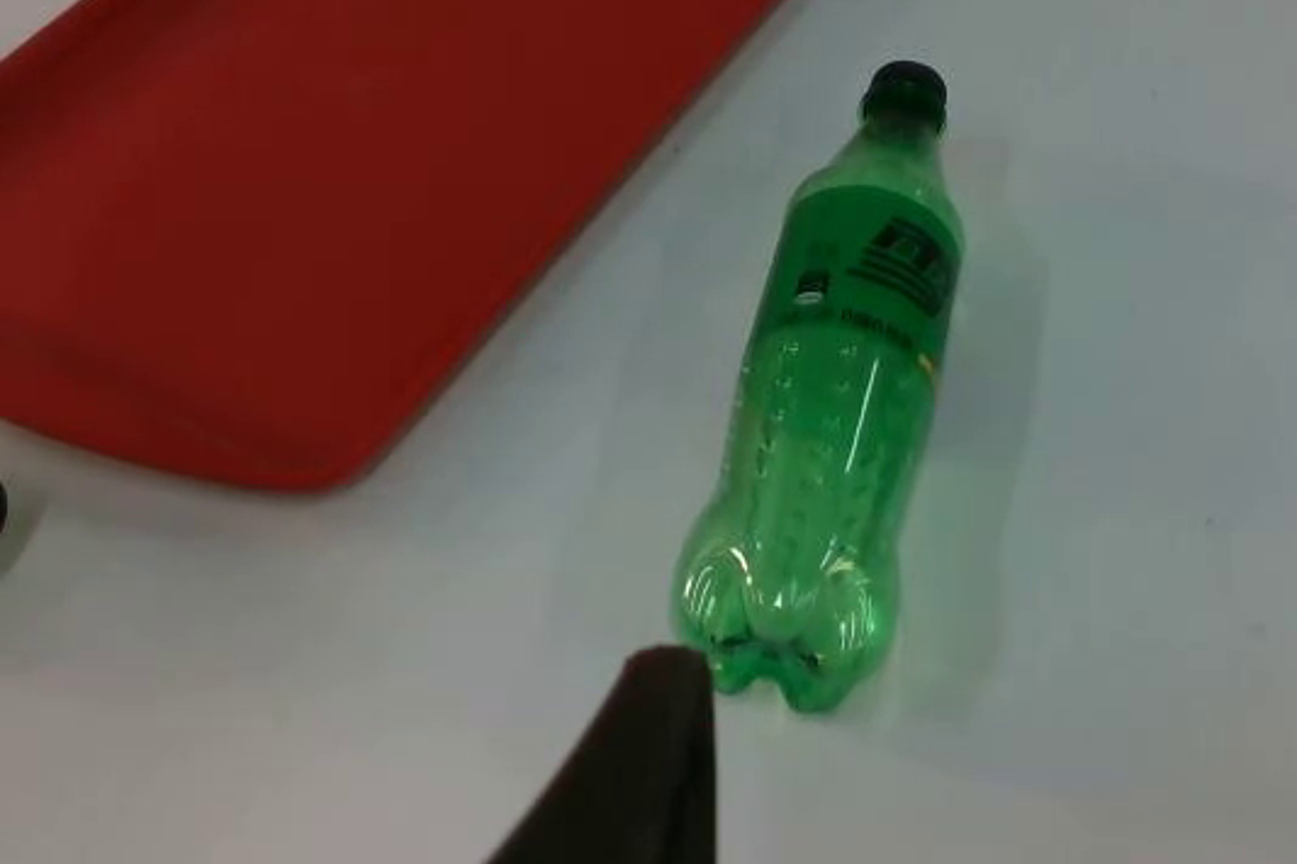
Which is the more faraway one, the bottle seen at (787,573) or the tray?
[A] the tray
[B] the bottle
[A]
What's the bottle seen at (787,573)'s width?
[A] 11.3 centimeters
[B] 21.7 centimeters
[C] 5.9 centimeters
[C]
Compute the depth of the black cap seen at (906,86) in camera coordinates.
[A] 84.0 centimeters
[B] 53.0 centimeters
[B]
